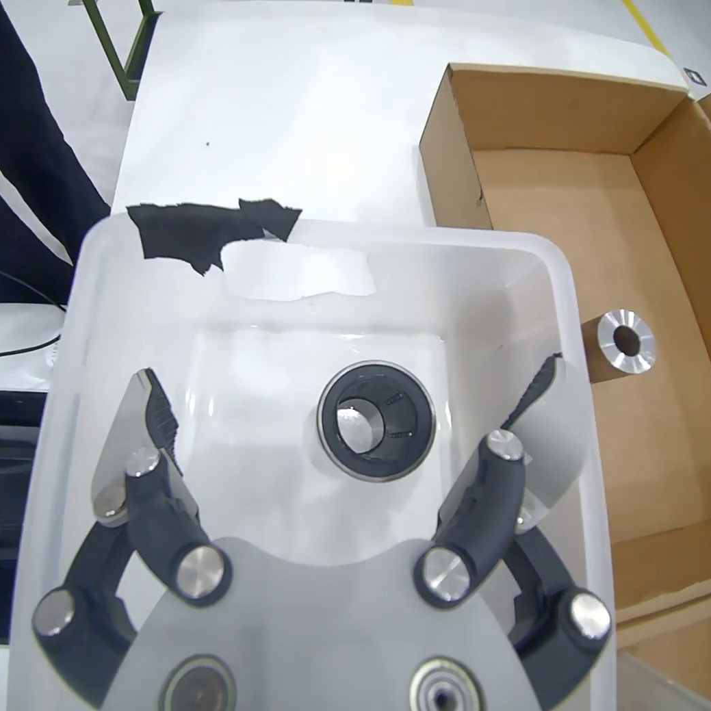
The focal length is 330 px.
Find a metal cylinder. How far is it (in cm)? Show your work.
Position in the image: (618, 339)
Edges: (612, 310), (625, 376)
Span in the image = √((625 − 612)² + (376 − 310)²) = 67 px
True span ≈ 3.7 cm
Distance = focal length × true span ÷ span in the image = 330 × 3.7 ÷ 67 = 18.2 cm
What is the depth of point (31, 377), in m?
0.416
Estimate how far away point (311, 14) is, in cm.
31.0
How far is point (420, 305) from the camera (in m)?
0.189
